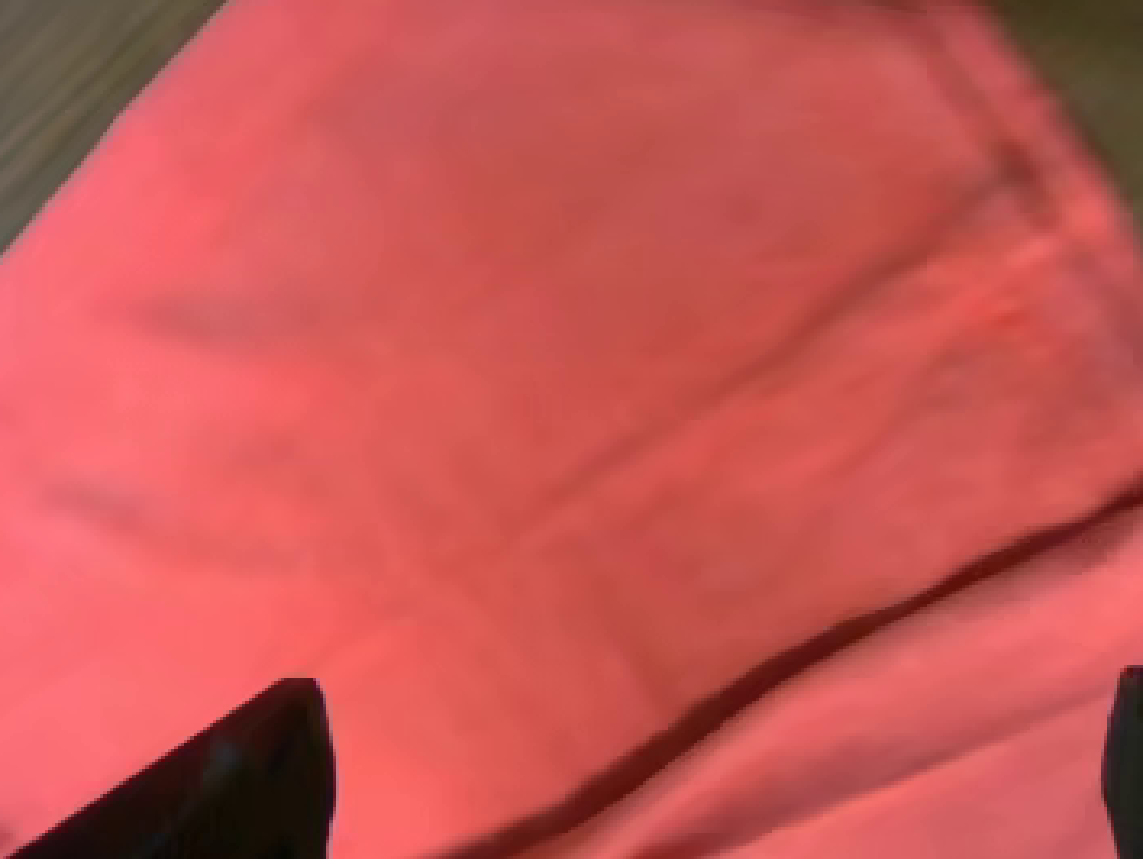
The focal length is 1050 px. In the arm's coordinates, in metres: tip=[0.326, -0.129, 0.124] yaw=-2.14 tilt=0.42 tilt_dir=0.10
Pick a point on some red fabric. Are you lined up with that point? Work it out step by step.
Red fabric: at (573, 314)
Spot straight below the gripper: (881, 477)
Gap right in the picture ≈ -0.070 m
Gap up in the picture ≈ 0.033 m
Picture right, in the arm's axes = (cos(yaw), sin(yaw)) = (cos(-2.14), sin(-2.14)) = (-0.539, -0.842)
Picture up, in the arm's axes = (-sin(yaw), cos(yaw)) = (0.842, -0.539)
Move = gap right × picture right + gap up × picture up = -0.070 × (-0.539, -0.842) + 0.033 × (0.842, -0.539) = (0.066, 0.041) m
Goal = tip + move = (0.326, -0.129) + (0.066, 0.041) = (0.392, -0.088) m
Distance to move = √(0.066² + 0.041²) = 0.078 m
Lined up (within 0.02 m)? 0.078 ≥ 0.02, so no
